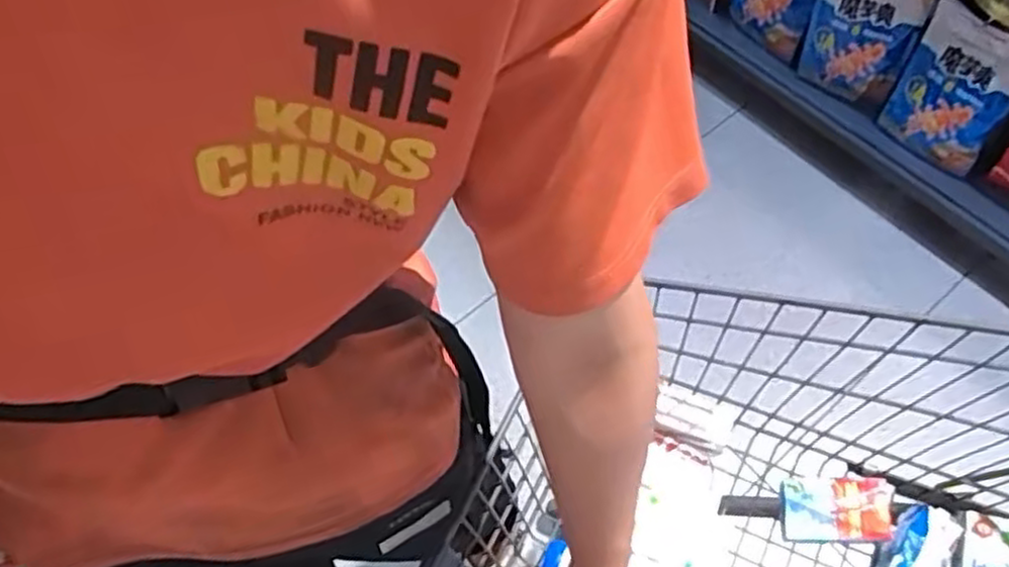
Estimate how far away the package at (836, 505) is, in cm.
80.7
